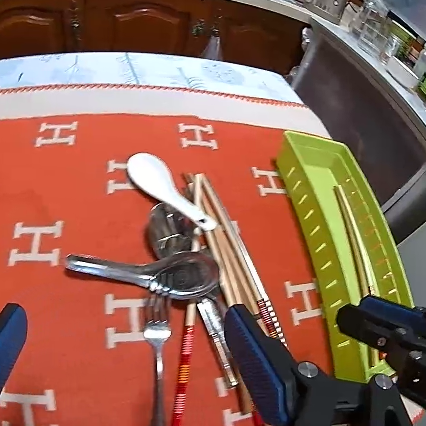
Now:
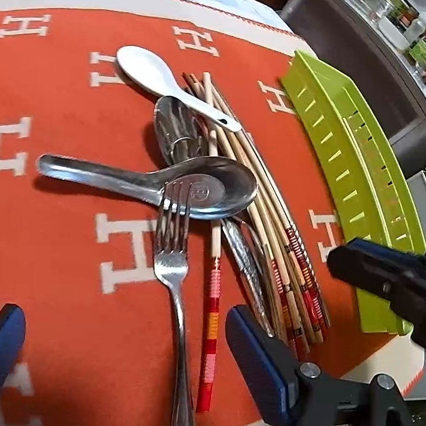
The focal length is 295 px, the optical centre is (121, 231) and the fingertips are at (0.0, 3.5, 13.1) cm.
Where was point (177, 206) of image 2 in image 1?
[162, 289]
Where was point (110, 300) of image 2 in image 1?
[112, 353]
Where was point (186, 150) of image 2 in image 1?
[174, 245]
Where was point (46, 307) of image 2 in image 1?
[68, 356]
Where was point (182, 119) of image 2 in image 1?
[172, 221]
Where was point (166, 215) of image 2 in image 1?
[154, 296]
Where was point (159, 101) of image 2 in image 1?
[156, 207]
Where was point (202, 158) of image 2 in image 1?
[183, 253]
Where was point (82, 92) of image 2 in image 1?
[101, 200]
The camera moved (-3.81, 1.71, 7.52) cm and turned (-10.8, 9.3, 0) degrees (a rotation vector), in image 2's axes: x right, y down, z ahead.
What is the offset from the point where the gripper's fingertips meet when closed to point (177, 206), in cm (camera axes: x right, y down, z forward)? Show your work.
Match in image 1: (162, 289)
Lens distortion: small
Corrected for the turn = (162, 289) rotated by (10.8, -9.3, 0) degrees = (113, 232)
Shift in x = 113 − 177 = -64 px
Pixels from centre = 113 − 121 = -8 px
Depth = (focal length × move right − pixels from centre × move ahead) / shift = (295 × (-3.81) − (-8) × 7.52) / (-64) = (-1123.95 − (-60.16)) / (-64) = -1063.79 / (-64) = 16.6 cm
Right of the camera = (x − centre x) × depth / focal length = (177 − 121) × 16.6 / 295 = 3.2 cm
Down from the camera = (y − centre y) × depth / focal length = (206 − 231) × 16.6 / 295 = -1.4 cm
From the fingertips = (right, down, depth) − fingertips = (3.2, -1.4, 16.6) − (0.0, 3.5, 13.1) = (3.2, -4.9, 3.5) cm
Between the fingers? no
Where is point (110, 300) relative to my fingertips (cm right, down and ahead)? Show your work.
Match in image 1: (112, 353)
Lens distortion: small
Corrected for the turn = (112, 353) rotated by (10.8, -9.3, 0) degrees = (65, 293)
Shift in x = 65 − 110 = -45 px
Pixels from centre = 65 − 121 = -56 px
Depth = (focal length × move right − pixels from centre × move ahead) / shift = (295 × (-3.81) − (-56) × 7.52) / (-45) = (-1123.95 − (-421.12)) / (-45) = -702.83 / (-45) = 15.6 cm
Right of the camera = (x − centre x) × depth / focal length = (110 − 121) × 15.6 / 295 = -0.6 cm
Down from the camera = (y − centre y) × depth / focal length = (300 − 231) × 15.6 / 295 = 3.6 cm
From the fingertips = (right, down, depth) − fingertips = (-0.6, 3.6, 15.6) − (0.0, 3.5, 13.1) = (-0.6, 0.1, 2.5) cm
Between the fingers? no
